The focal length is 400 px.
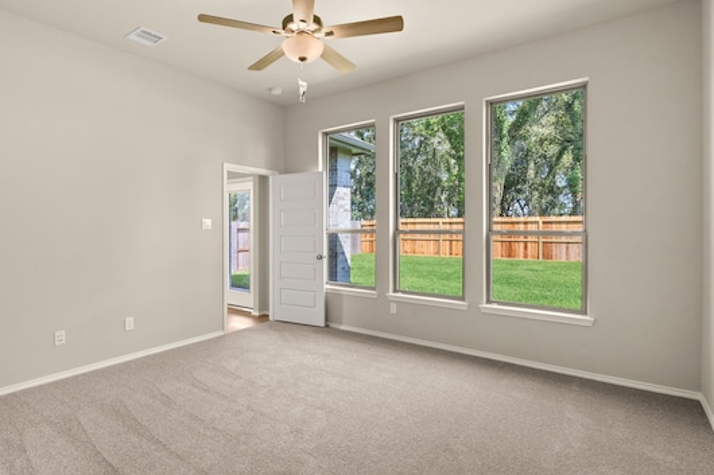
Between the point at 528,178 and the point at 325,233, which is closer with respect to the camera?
the point at 528,178

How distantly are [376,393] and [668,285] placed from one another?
2350 millimetres

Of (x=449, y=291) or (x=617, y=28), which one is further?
(x=449, y=291)

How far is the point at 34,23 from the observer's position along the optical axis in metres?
3.09

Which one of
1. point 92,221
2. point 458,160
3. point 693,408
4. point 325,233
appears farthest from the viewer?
point 325,233

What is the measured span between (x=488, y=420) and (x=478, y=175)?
7.40ft

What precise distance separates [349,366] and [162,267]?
217cm

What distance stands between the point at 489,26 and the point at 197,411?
3740 mm

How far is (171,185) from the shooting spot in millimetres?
4162

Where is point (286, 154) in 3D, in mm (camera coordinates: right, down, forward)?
(-999, -1172, 5571)

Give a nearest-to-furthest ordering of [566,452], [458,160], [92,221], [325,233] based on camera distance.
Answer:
[566,452], [92,221], [458,160], [325,233]

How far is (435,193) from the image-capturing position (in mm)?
4420

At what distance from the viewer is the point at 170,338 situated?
13.8 feet

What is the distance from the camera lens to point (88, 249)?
11.4ft

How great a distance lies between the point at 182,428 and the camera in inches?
99.0

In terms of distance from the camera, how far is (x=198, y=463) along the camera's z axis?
2.16 metres

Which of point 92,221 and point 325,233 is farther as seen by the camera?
point 325,233

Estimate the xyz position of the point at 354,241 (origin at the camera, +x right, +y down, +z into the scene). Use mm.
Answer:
(-35, 48, 5091)

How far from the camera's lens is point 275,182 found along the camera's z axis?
5.36 metres

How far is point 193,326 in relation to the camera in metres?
4.43

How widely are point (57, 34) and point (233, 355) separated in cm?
325

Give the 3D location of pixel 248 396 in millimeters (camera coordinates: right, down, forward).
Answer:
(-818, 1189, 3019)

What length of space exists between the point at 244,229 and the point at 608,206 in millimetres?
4798
